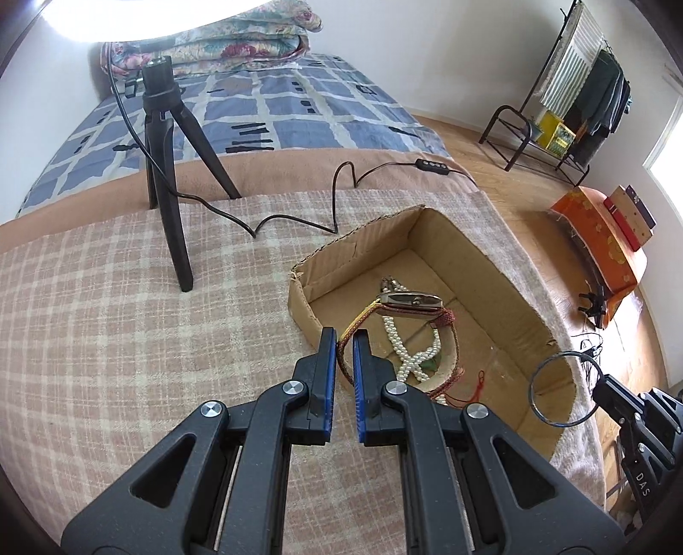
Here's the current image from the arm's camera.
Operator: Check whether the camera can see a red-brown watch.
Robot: Yes.
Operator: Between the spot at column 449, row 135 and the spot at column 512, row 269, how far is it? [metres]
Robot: 1.447 m.
